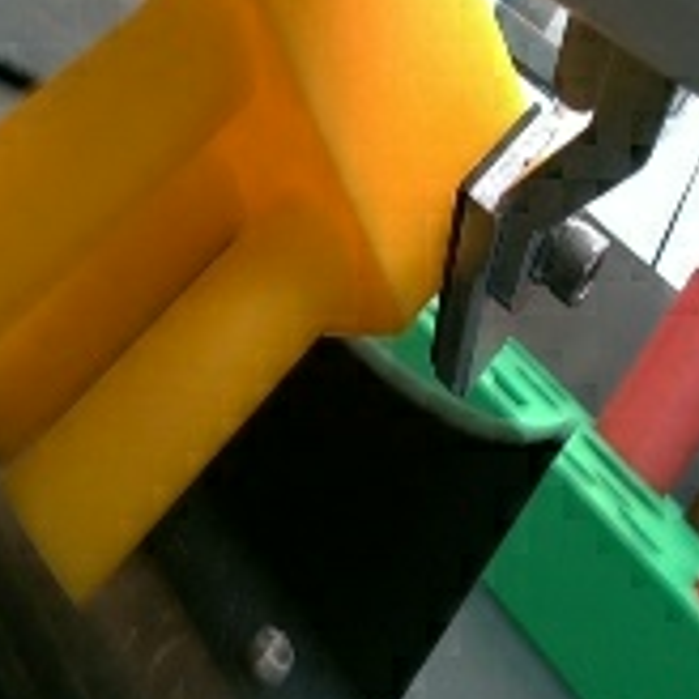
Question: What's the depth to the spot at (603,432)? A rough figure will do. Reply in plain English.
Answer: The picture puts the spot at (603,432) at a depth of 43 centimeters.

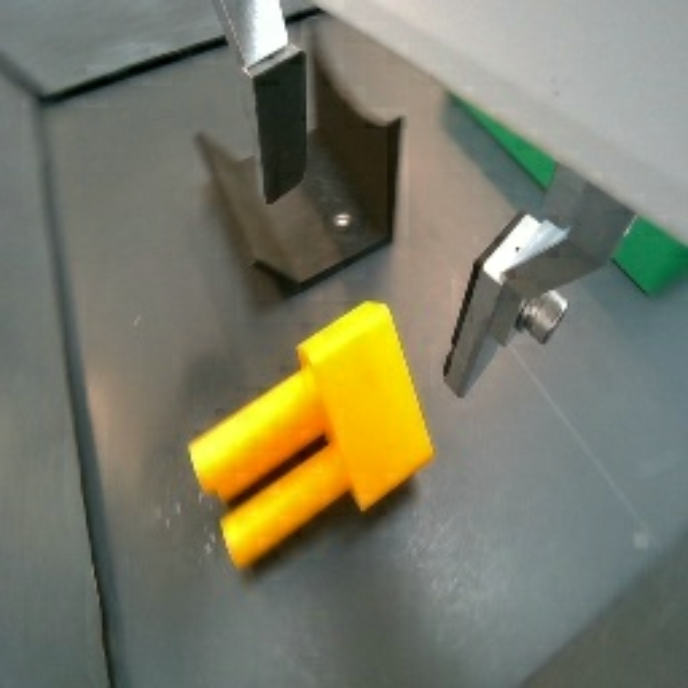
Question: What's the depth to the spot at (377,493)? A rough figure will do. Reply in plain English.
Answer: The picture puts the spot at (377,493) at a depth of 20 centimeters.

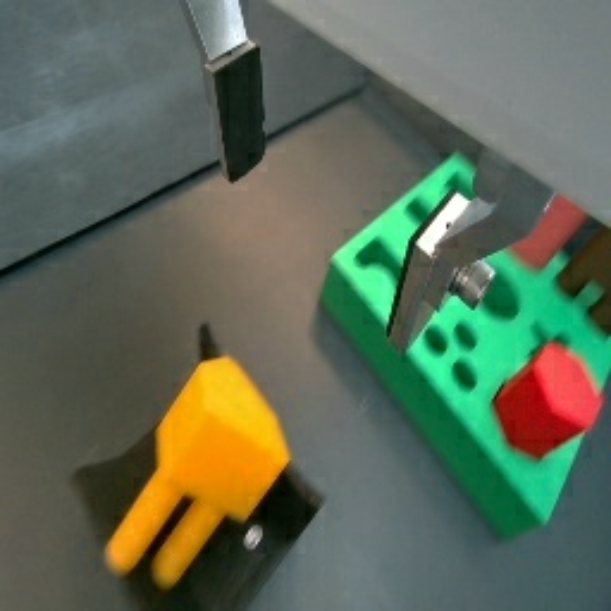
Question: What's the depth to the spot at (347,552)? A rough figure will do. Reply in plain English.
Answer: The picture puts the spot at (347,552) at a depth of 28 centimeters.

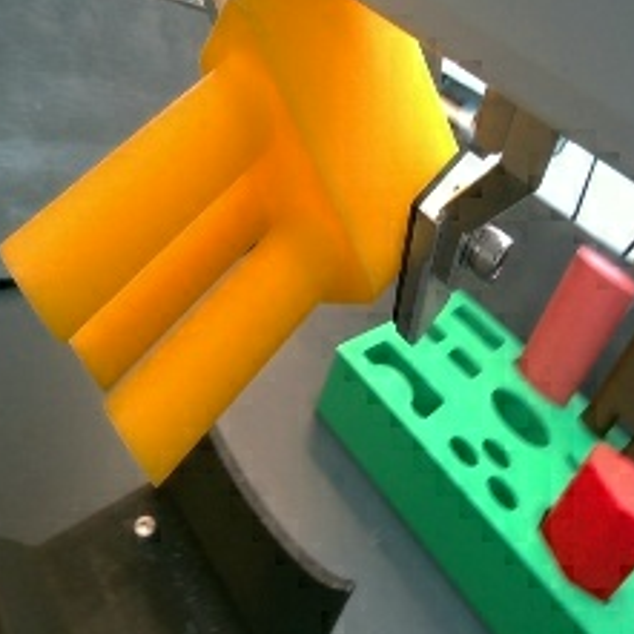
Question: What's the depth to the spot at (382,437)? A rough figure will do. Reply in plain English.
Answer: The picture puts the spot at (382,437) at a depth of 33 centimeters.

